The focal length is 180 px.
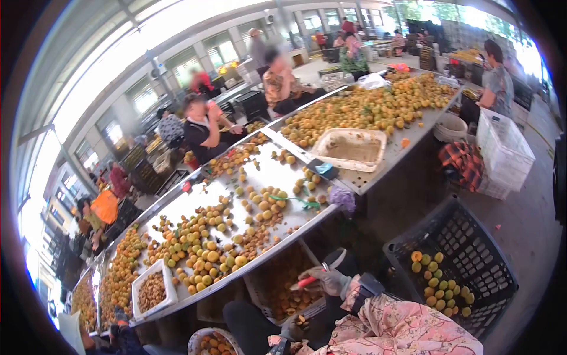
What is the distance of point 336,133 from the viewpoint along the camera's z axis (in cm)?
108.6

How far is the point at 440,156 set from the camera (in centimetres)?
81.8

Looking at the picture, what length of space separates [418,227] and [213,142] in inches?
60.15

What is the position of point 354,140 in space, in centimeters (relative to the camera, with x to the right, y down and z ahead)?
(38.5, -24.2, 105.8)

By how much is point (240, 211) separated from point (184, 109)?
1074mm

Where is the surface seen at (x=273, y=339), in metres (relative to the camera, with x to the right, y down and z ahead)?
(-0.055, 0.488, 0.391)

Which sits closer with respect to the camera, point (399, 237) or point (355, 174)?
point (399, 237)

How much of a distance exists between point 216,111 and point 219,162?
424mm

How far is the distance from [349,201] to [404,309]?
1.559 feet

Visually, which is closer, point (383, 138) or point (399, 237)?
point (399, 237)

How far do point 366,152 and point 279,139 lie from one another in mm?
634

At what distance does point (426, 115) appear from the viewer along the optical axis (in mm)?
1057

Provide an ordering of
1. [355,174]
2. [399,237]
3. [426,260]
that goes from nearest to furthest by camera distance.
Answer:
[399,237]
[426,260]
[355,174]

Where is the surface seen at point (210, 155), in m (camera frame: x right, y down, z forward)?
(-0.798, -0.231, 1.654)

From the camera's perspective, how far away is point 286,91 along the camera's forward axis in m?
1.76

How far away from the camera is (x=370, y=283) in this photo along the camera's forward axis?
35.4 cm

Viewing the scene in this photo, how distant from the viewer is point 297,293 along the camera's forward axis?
0.78 metres

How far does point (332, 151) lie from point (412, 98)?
1.02 m

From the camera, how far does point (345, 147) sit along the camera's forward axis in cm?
107.3

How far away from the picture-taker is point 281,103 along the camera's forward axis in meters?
2.01

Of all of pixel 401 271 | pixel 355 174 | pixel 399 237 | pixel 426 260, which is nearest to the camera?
pixel 401 271

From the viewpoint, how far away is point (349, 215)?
1191 millimetres
